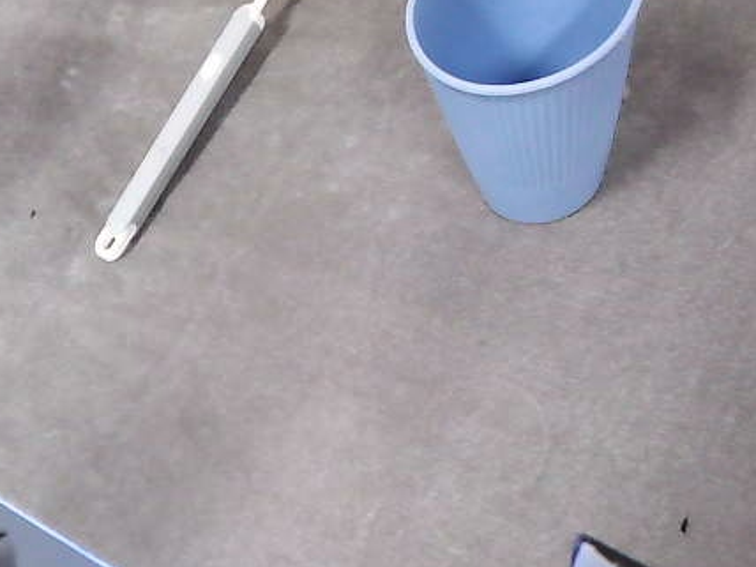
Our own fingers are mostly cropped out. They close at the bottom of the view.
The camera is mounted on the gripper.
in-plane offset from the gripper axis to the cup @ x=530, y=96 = right by 8.0 cm and up by 7.1 cm
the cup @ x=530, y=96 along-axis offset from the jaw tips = 17.6 cm
